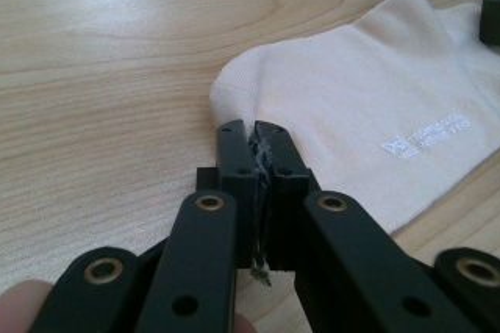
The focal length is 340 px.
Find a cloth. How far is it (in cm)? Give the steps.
Location: (399, 102)
Edge pixels: (334, 30), (445, 192)
Apparent span = sqrt((445 - 334)**2 + (192 - 30)**2) = 196 px
True span ~ 8.4 cm
Distance from the camera = focal length * true span / apparent span = 340 * 8.4 / 196 = 14.6 cm
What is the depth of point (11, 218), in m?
0.09
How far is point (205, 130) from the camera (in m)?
0.12
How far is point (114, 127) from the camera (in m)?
0.12
